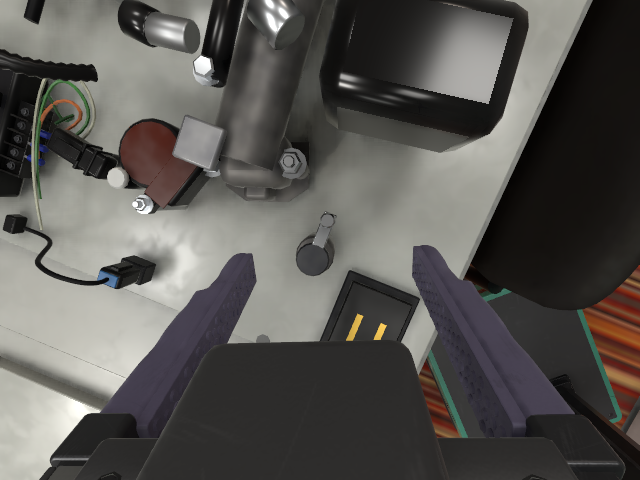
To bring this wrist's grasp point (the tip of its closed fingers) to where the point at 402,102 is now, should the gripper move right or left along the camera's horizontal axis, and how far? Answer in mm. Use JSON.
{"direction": "right", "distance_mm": 38}

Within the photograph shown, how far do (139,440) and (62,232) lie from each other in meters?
0.37

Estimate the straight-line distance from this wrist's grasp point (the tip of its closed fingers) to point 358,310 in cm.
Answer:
15.8

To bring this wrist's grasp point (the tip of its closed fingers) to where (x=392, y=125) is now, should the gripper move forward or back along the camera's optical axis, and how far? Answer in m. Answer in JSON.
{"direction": "forward", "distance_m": 0.030}

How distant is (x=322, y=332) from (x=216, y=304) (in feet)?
0.74

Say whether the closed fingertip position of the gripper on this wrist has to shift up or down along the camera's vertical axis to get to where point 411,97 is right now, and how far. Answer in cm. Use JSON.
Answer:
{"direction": "up", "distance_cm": 8.7}

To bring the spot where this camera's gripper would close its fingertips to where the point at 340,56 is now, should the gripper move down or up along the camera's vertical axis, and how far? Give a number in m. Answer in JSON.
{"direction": "up", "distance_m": 0.109}

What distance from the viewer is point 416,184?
31.0 cm

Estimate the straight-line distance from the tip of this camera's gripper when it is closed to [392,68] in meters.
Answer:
0.11

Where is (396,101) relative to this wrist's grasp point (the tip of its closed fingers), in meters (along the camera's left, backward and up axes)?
(-0.034, -0.005, 0.086)

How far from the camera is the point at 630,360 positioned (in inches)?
41.53

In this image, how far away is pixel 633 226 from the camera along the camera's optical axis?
0.884 ft

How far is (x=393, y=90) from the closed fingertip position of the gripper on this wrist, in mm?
97

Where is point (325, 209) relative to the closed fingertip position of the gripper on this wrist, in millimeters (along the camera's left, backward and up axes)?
(1, -151, 42)

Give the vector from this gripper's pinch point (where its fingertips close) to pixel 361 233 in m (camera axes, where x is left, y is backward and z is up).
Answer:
(-0.034, -0.151, 0.019)

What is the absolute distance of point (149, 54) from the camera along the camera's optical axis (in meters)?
0.31

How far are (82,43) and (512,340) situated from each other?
0.42 metres

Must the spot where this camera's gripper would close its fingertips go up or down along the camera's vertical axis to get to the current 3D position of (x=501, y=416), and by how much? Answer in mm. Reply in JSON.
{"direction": "down", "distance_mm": 28}

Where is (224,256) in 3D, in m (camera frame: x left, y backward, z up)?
(0.097, -0.331, -0.017)

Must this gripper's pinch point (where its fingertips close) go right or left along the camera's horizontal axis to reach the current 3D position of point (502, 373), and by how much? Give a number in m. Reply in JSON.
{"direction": "right", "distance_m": 0.039}
